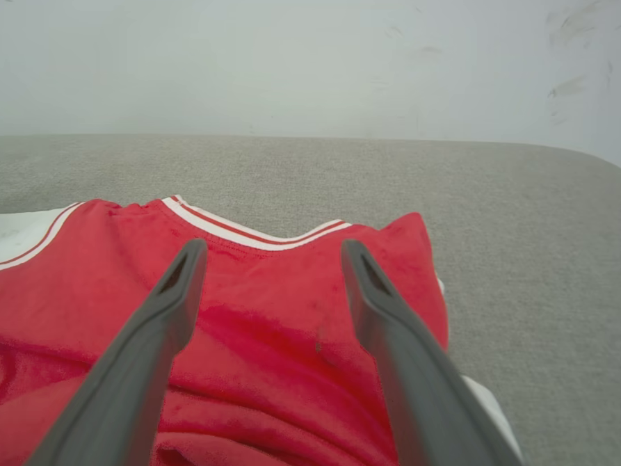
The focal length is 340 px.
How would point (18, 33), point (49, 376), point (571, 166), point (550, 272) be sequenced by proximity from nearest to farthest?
1. point (49, 376)
2. point (550, 272)
3. point (571, 166)
4. point (18, 33)

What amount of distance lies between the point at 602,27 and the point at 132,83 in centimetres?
69.8

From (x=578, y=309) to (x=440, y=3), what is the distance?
17.01 inches

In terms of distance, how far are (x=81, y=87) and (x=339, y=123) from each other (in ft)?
1.50

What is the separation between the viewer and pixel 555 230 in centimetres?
28.4

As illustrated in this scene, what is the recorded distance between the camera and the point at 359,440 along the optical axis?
0.14 metres

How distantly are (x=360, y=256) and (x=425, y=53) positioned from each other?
1.668 ft

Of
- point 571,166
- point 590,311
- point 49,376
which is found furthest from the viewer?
point 571,166

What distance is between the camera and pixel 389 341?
77mm

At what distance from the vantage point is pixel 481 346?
0.656ft

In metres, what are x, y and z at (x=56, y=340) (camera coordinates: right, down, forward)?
(-0.133, 0.057, 0.162)

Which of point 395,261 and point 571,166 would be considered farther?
point 571,166

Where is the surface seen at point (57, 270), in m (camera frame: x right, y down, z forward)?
(-0.164, 0.025, 0.201)

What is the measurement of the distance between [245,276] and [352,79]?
430mm

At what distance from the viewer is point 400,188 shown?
31.6 cm

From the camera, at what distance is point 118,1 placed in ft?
1.52

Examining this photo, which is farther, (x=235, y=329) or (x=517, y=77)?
(x=517, y=77)

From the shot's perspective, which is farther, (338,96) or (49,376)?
(338,96)

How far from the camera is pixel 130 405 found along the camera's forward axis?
58 millimetres

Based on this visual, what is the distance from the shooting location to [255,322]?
0.564 feet

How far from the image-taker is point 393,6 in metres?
0.47

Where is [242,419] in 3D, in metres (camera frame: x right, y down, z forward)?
(-0.028, 0.076, 0.136)

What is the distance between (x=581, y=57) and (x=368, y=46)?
0.974ft
